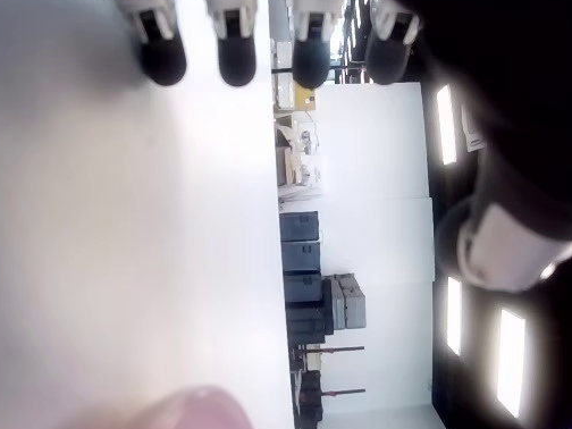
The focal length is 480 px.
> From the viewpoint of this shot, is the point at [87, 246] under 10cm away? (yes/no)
Yes.
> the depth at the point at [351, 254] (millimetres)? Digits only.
3310
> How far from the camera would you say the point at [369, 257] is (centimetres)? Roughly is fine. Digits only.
328
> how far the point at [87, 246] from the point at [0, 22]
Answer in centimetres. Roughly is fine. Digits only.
5
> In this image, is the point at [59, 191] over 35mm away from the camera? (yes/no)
Yes.
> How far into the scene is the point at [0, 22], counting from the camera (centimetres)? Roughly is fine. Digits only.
5
